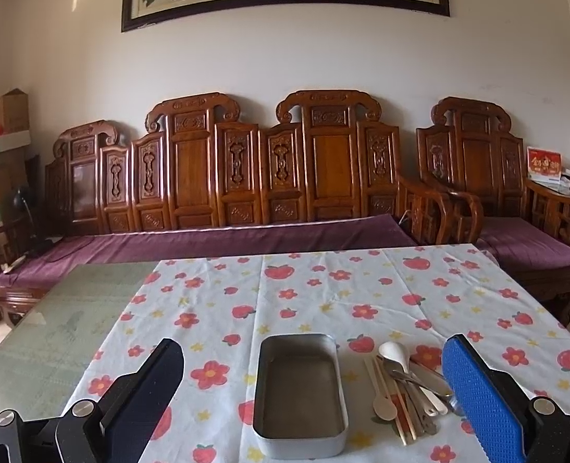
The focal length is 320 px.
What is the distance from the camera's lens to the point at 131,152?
1.58 metres

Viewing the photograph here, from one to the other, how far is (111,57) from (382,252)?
177.8 cm

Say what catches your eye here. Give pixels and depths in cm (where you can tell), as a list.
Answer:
- empty grey metal tin (300,396): 45.2 cm
- strawberry-print tablecloth (313,302): 70.7 cm
- small wooden spoon (384,404): 40.8 cm
- white spoon (391,351): 48.5 cm
- glass-topped table (67,312)
- carved wooden sofa (235,187): 158.0 cm

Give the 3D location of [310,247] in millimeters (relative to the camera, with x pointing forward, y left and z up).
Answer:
(1258, -101, -63)

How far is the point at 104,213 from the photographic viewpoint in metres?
1.62

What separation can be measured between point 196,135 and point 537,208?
1.87 meters

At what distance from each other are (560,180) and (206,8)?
2270 millimetres

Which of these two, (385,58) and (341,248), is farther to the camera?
(385,58)

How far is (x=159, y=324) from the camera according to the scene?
0.65m

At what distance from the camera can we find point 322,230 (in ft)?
4.69

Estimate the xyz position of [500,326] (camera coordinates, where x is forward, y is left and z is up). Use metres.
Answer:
(0.541, -0.452, -0.196)

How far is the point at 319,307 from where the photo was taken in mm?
686

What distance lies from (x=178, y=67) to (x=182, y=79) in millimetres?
77

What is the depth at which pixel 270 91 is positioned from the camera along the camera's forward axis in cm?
152.8

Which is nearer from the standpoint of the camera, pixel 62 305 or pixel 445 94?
pixel 62 305

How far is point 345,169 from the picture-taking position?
154.3 cm

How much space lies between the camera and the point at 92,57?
144.8 cm

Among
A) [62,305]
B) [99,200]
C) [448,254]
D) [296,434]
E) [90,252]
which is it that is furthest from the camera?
[99,200]
